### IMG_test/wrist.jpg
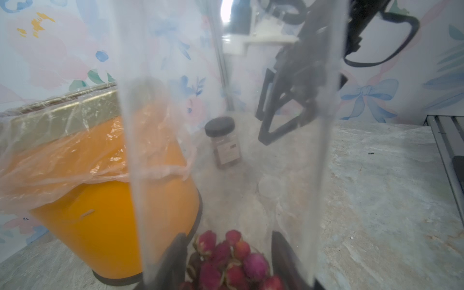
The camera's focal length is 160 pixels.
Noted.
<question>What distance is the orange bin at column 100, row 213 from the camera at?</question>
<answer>~20.3 cm.</answer>
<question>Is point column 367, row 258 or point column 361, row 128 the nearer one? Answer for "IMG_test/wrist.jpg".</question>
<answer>Point column 367, row 258.</answer>
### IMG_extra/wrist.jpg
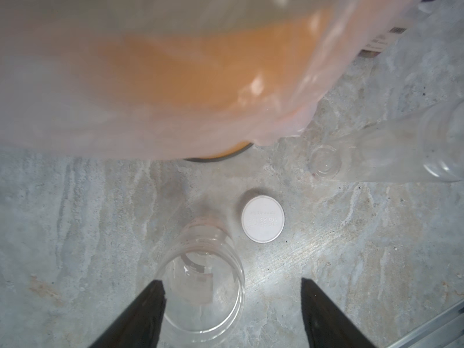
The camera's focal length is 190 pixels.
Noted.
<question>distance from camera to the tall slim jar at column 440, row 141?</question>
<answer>~12.8 cm.</answer>
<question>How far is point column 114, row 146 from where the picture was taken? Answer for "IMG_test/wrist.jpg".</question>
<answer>~18.4 cm.</answer>
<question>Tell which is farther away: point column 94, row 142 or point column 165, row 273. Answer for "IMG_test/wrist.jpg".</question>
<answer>Point column 94, row 142.</answer>
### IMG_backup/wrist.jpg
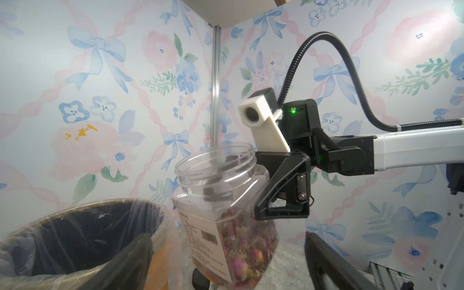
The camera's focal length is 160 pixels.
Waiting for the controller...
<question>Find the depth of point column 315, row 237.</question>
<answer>~8.6 cm.</answer>
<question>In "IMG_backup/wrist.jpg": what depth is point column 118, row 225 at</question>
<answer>~37.6 cm.</answer>
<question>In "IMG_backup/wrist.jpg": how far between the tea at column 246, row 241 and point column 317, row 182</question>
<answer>~62.4 cm.</answer>
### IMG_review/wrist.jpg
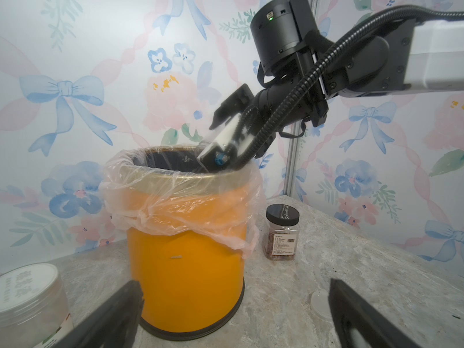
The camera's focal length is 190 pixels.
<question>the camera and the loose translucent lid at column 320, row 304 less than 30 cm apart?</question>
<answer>No.</answer>
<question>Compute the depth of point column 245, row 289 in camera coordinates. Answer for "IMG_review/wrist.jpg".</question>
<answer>~41.8 cm.</answer>
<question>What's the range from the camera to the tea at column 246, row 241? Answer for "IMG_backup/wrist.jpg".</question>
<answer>~15.3 cm.</answer>
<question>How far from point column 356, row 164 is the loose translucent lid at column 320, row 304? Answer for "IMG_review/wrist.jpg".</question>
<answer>~51.4 cm.</answer>
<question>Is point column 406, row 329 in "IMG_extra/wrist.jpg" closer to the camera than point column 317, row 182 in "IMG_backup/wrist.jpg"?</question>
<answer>Yes.</answer>
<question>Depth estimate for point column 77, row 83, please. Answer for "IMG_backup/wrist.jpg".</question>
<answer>~45.5 cm.</answer>
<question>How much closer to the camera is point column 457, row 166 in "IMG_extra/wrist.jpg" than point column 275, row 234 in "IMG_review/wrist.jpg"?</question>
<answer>35.5 cm.</answer>
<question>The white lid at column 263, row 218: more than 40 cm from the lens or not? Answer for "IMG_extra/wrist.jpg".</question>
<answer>No.</answer>
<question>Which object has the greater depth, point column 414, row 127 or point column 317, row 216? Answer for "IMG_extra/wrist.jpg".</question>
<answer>Point column 317, row 216.</answer>
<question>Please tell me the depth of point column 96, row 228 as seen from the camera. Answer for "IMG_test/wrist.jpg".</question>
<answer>~20.9 cm.</answer>
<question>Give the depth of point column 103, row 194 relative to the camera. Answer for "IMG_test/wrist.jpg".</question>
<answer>~19.6 cm.</answer>
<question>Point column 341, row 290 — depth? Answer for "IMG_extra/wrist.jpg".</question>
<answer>~29.6 cm.</answer>
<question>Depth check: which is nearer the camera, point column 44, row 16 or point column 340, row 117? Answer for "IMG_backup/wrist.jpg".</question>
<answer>Point column 44, row 16.</answer>
